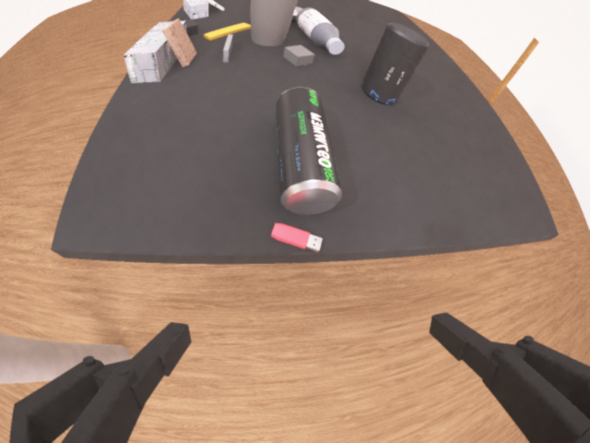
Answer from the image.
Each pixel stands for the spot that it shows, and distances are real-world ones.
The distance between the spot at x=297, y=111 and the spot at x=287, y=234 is 119 mm.
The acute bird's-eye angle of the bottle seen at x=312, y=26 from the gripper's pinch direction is 74°.
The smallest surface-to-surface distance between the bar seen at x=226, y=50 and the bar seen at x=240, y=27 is 44 mm.
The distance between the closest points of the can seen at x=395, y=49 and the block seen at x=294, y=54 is 90 mm.
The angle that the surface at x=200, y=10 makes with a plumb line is 0°.
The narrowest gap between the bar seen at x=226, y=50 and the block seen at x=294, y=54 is 90 mm.
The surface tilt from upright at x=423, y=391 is 90°.
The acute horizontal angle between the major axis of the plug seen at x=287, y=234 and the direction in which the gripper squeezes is 17°.
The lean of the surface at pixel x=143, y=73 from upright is 0°.
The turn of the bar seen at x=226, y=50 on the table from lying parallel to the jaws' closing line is 86°.
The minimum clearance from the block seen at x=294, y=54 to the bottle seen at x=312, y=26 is 40 mm.
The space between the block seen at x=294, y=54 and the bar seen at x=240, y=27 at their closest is 139 mm.
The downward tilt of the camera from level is 62°.
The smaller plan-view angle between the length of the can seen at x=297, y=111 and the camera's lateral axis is 86°.
